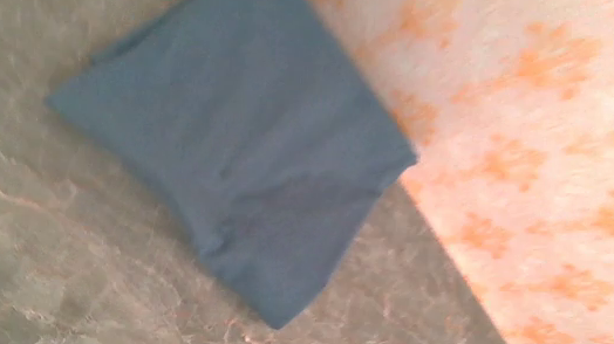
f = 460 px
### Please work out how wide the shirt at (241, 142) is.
21.2 cm.

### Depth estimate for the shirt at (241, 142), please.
32.6 cm.

